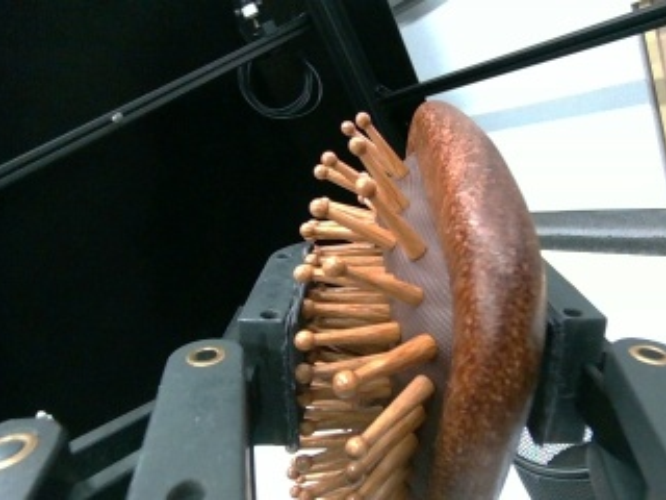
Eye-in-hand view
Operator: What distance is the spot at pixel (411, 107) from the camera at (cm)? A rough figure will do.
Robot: Depth: 141 centimetres.
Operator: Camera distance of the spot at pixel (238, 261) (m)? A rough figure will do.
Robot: Close to 1.44 metres.
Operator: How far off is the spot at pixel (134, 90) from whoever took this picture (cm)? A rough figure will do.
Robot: 121 centimetres.
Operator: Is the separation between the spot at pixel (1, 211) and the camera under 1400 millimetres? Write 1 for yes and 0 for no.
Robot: 1
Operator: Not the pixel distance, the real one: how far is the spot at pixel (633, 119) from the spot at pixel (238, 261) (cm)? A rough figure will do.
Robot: I'd say 124 centimetres.
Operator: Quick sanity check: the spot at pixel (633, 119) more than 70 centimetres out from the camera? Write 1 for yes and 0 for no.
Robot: 1
